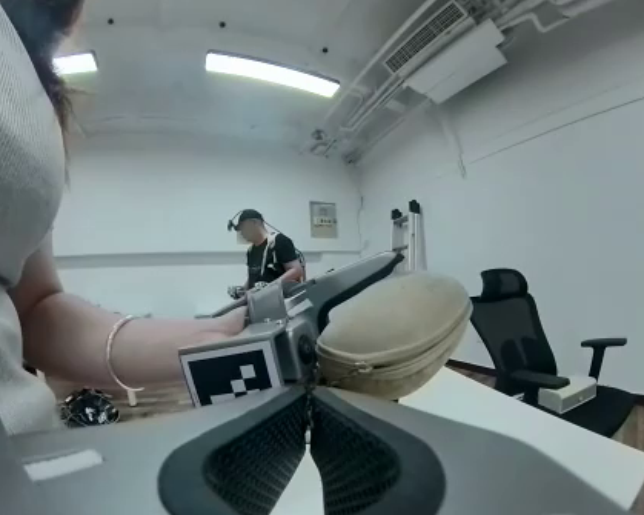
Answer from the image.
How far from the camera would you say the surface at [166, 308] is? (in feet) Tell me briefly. 7.6 ft or so.
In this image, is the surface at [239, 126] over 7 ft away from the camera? yes
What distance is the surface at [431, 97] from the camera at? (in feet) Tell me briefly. The camera is 6.6 ft from the surface at [431, 97].
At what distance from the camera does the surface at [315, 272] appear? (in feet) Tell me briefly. 10.5 ft, roughly.
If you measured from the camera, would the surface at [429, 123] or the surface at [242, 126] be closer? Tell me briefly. The surface at [429, 123] is closest.
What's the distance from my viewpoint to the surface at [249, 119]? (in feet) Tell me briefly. Close to 8.9 ft.
